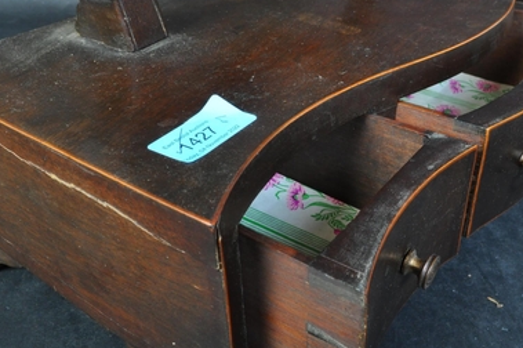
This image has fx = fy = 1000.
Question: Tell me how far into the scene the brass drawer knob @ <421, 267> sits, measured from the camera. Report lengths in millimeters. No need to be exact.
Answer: Approximately 486mm.

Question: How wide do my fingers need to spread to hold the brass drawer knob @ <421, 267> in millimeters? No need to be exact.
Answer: Approximately 16mm.

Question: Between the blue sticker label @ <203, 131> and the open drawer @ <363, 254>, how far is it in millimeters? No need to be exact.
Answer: Approximately 101mm.

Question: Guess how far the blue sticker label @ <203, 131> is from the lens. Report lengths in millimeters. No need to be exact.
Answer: Approximately 487mm.

